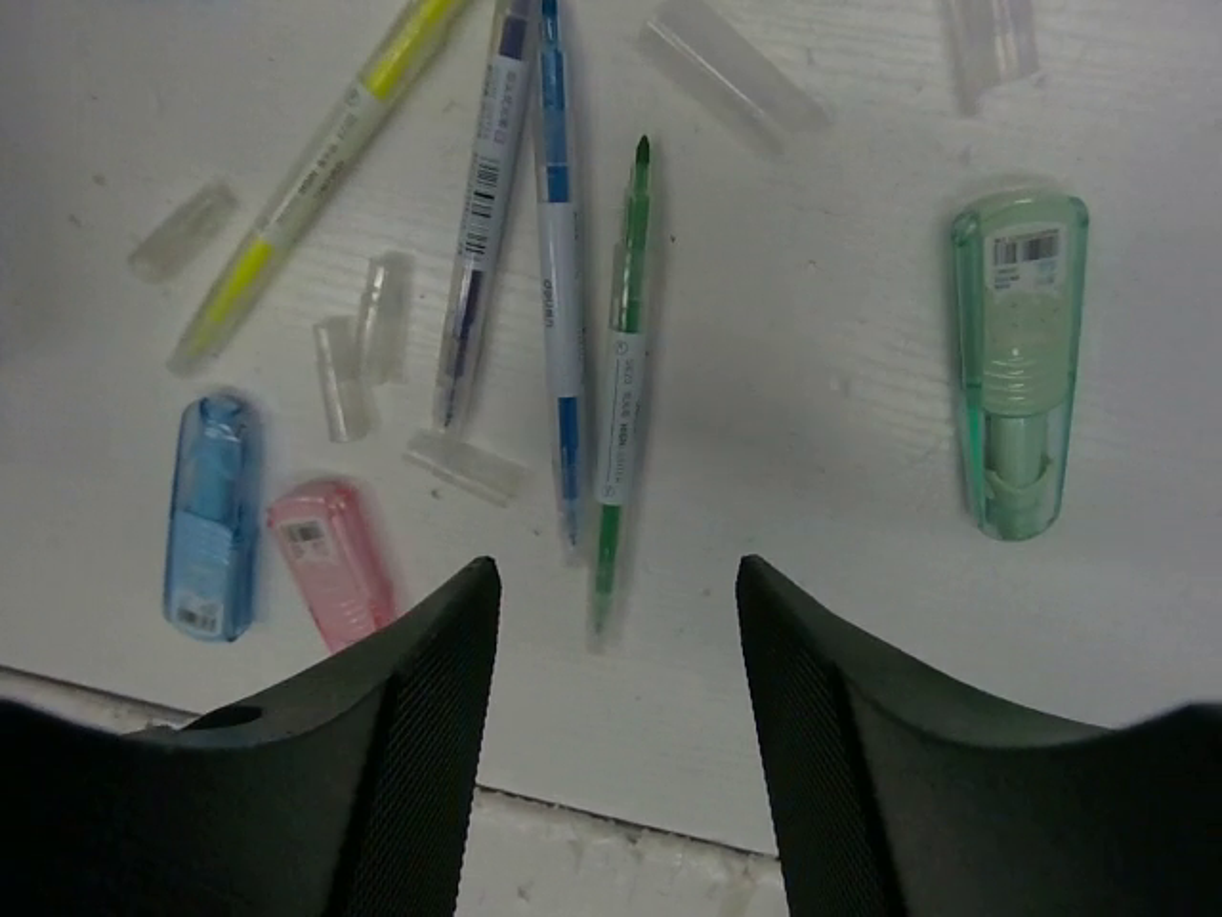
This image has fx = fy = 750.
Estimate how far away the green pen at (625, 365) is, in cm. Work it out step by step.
Real span ≈ 14.4 cm
Endpoints: (601, 641), (646, 138)
Span in pixels = √((646 − 601)² + (641 − 138)²) = 505 px
Distance = focal length × real span / span in pixels = 750 × 14.4 / 505 = 21.4 cm
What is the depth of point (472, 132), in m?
0.18
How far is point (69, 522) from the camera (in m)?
0.25
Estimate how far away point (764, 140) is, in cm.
17.2
